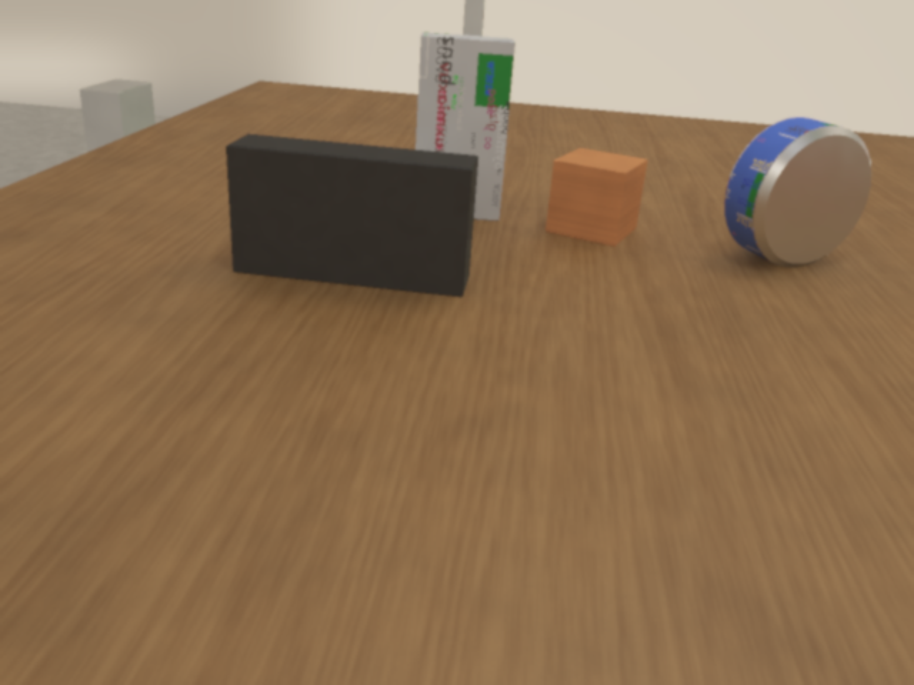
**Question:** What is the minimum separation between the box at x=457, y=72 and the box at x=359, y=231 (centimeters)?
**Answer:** 10.2 centimeters

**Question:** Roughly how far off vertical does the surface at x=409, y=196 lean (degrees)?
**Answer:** 0 deg

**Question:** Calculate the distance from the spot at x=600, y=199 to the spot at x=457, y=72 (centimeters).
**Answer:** 11.7 centimeters

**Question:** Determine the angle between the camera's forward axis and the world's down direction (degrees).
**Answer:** 64 deg

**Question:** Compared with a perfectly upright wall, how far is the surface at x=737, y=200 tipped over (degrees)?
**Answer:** 4 deg

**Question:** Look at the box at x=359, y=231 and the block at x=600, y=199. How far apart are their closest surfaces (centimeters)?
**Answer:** 10.4 centimeters

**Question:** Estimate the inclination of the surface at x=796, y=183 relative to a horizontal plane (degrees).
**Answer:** 90 deg

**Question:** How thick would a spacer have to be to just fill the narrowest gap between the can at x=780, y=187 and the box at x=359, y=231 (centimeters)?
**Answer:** 16.2 centimeters

